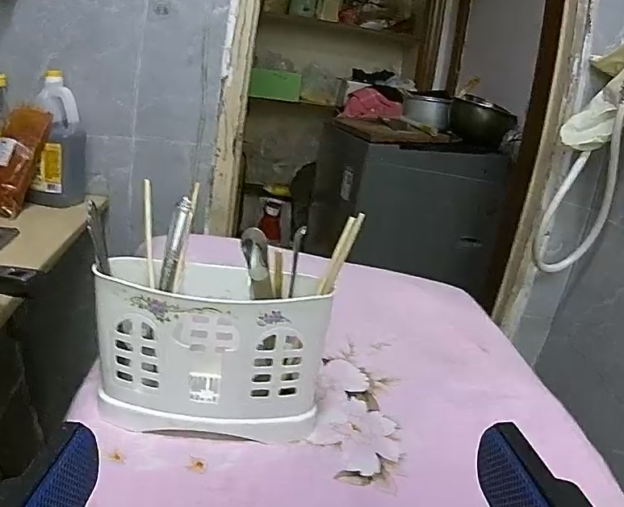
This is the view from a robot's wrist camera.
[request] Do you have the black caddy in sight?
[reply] no
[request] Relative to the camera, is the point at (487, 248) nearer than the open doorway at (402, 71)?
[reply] yes
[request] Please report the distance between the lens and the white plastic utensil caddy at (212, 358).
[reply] 13.9 in
